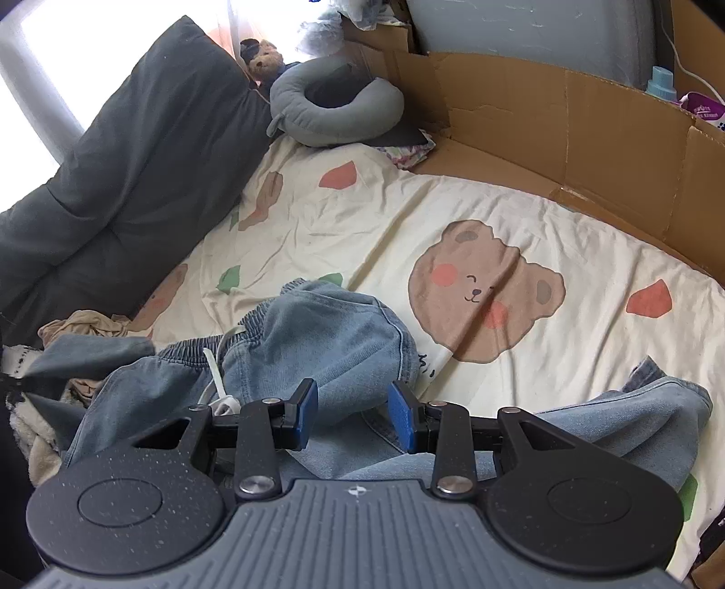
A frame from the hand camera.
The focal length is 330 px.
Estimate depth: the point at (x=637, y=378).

about 0.268 metres

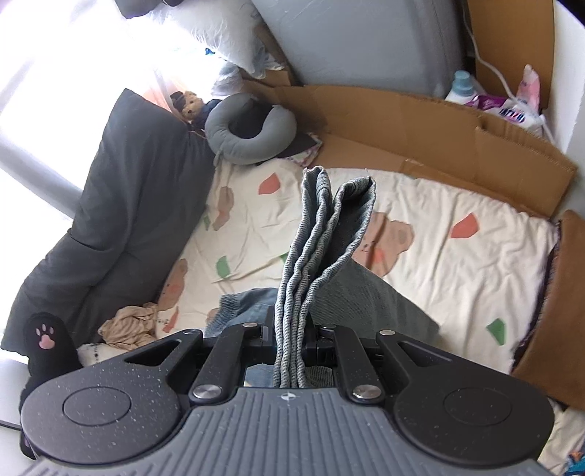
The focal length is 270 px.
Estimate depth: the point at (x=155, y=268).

about 0.884 metres

